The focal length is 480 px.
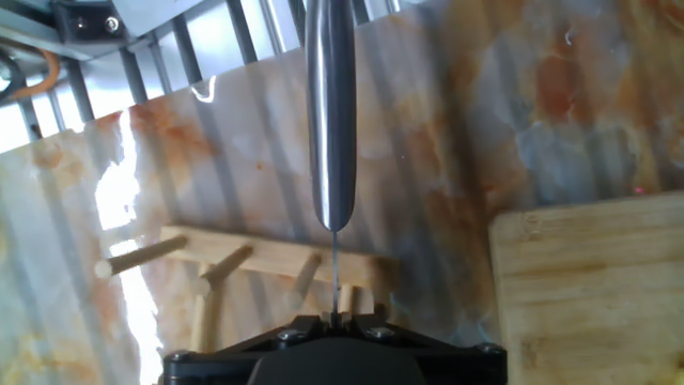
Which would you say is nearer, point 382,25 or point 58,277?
point 382,25

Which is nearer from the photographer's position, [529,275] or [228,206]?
[529,275]

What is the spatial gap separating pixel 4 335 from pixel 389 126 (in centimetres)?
31.0

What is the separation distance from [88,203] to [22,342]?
0.369 ft

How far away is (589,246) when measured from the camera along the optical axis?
11.82 inches

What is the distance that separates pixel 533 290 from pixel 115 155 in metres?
0.29

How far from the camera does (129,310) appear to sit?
338 millimetres

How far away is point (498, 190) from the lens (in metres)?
0.32

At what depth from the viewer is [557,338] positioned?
11.98 inches

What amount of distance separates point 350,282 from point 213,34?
0.19m

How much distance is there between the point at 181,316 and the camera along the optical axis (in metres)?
0.34

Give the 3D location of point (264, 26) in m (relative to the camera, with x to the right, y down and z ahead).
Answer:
(-0.054, -0.108, 0.323)

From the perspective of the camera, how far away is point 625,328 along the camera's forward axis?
301 mm

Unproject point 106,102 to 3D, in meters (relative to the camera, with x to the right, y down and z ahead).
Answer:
(-0.163, -0.059, 0.331)

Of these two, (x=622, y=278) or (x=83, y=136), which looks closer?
(x=622, y=278)

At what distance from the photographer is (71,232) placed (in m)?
0.34

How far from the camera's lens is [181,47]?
32.7 cm

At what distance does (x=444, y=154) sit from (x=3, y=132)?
0.999 feet

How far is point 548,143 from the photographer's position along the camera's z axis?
0.32 meters

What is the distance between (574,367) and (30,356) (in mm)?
371

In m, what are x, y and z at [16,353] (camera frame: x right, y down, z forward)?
(-0.235, 0.118, 0.345)
